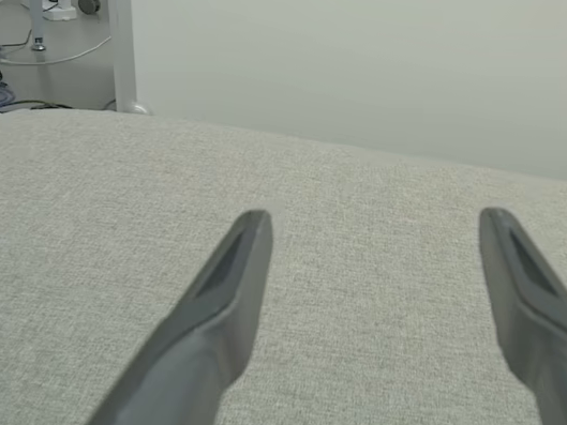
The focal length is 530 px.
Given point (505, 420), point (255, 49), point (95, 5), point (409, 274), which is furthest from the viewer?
point (95, 5)

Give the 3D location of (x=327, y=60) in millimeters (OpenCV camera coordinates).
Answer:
(56, -193, 653)

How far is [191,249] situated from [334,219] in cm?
9.3

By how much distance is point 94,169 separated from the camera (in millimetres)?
381

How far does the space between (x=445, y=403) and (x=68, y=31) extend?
1789 mm

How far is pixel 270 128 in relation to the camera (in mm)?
724

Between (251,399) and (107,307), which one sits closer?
(251,399)

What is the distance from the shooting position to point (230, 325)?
8.1cm

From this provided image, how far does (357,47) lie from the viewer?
63.6 centimetres

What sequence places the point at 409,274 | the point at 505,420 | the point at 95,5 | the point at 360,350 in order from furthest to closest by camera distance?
the point at 95,5, the point at 409,274, the point at 360,350, the point at 505,420

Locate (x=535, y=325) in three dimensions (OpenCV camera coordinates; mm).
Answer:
(37, 17, 74)

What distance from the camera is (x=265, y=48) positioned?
66.1cm

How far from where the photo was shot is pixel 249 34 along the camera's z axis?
655mm

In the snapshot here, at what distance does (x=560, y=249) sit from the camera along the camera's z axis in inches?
13.04

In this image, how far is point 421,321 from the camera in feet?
0.89

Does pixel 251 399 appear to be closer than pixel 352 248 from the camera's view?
Yes

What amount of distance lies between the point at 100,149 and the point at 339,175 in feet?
0.59

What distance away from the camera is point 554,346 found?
0.07m

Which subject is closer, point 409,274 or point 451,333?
point 451,333

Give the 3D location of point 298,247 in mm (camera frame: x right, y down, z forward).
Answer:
(10, 21, 315)

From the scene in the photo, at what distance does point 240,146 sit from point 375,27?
0.956 feet

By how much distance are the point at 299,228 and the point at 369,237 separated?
0.145 ft

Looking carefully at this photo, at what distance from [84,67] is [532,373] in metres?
1.57
